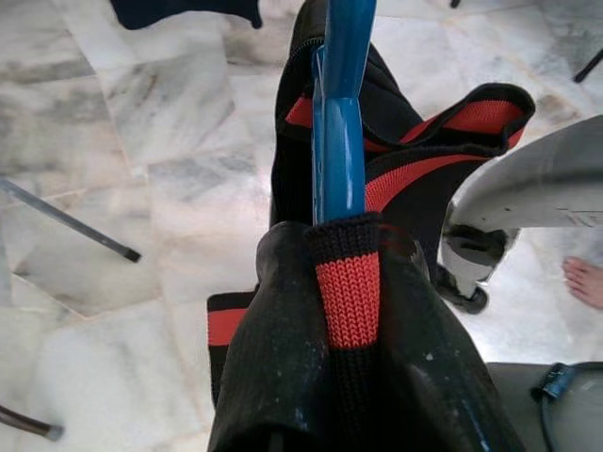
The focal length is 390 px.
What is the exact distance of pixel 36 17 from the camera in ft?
3.544

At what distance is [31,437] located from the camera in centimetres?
74.8

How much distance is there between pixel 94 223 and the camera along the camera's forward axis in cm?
89.7

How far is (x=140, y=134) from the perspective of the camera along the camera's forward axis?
0.973m

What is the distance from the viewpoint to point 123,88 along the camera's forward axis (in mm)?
1015

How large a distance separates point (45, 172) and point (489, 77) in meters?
1.215

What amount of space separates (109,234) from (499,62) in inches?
45.46

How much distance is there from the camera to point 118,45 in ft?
3.462

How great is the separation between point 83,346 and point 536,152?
89.3 cm

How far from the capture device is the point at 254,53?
106.6 cm

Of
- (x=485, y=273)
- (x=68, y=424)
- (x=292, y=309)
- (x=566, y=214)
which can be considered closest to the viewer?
(x=292, y=309)

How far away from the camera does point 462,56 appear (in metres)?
1.098

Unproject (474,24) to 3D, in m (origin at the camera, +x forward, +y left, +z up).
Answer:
(1.138, -0.504, 0.601)

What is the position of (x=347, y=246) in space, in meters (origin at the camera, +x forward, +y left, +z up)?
(0.063, -0.007, -0.004)

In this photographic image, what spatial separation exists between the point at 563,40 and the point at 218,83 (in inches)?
40.47

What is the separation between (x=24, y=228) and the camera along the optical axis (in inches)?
35.09

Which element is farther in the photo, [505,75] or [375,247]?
[505,75]

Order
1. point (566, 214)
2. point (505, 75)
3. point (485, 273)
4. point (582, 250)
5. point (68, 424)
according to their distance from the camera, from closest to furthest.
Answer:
1. point (566, 214)
2. point (485, 273)
3. point (68, 424)
4. point (582, 250)
5. point (505, 75)

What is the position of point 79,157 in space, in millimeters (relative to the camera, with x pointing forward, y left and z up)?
(951, 572, 169)

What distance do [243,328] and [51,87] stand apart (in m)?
1.229

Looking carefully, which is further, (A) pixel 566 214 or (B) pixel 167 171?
(B) pixel 167 171

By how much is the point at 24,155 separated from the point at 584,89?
1.525m

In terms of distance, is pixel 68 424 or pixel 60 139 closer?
pixel 68 424
